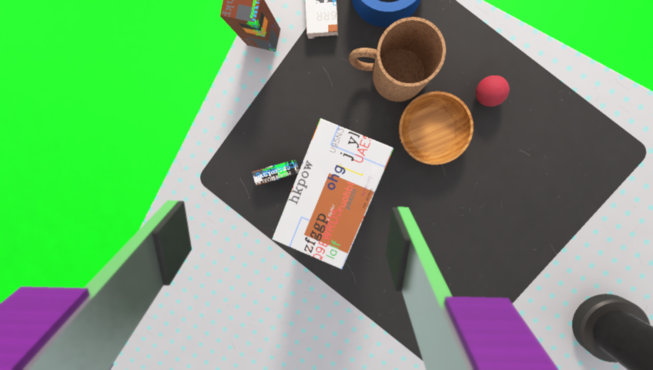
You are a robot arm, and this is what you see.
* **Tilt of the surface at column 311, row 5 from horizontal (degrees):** 0
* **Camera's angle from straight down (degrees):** 6
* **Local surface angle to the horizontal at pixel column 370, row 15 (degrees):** 90
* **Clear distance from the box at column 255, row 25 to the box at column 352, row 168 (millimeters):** 145
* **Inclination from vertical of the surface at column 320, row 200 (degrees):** 90
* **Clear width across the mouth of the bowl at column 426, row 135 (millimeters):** 89
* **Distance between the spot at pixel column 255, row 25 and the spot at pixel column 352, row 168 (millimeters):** 218
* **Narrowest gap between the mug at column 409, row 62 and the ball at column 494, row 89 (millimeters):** 66
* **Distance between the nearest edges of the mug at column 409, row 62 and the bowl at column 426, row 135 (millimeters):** 5
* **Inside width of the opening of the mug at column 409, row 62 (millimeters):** 69
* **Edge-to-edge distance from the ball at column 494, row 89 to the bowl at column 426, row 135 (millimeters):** 23
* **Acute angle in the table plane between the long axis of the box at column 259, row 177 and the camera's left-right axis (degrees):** 16
